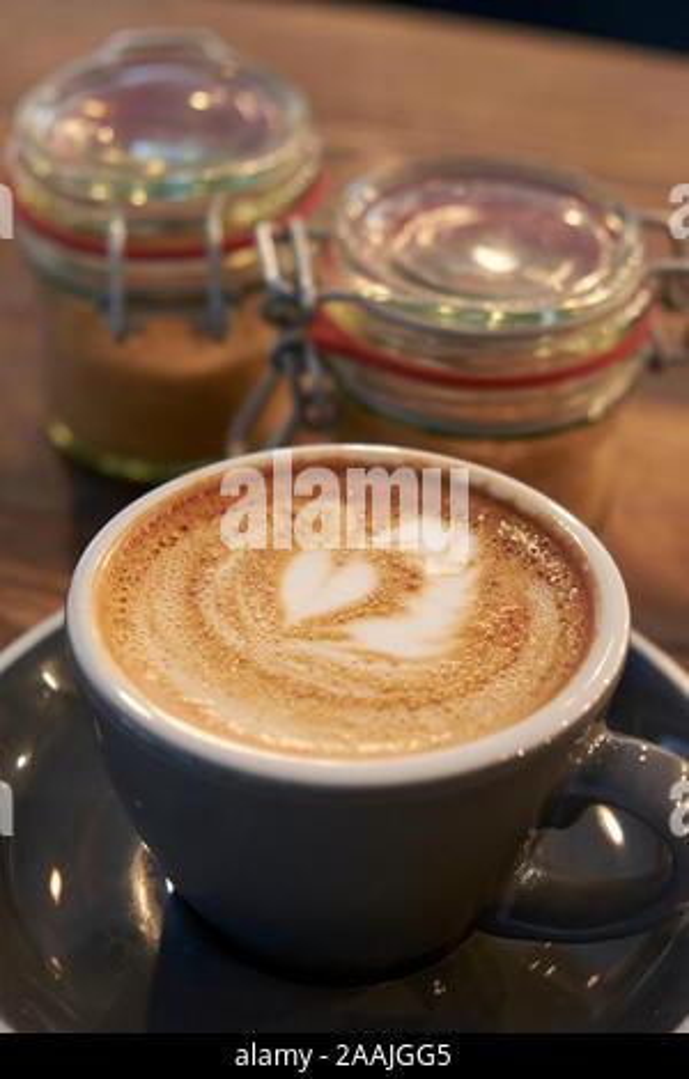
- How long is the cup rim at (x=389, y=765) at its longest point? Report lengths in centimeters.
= 9.4
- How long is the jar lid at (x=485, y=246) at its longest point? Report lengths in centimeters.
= 7.2
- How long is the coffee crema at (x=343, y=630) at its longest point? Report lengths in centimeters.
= 8.9
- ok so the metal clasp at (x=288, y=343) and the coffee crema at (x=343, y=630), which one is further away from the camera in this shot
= metal clasp
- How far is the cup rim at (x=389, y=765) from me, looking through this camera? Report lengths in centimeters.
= 33.2
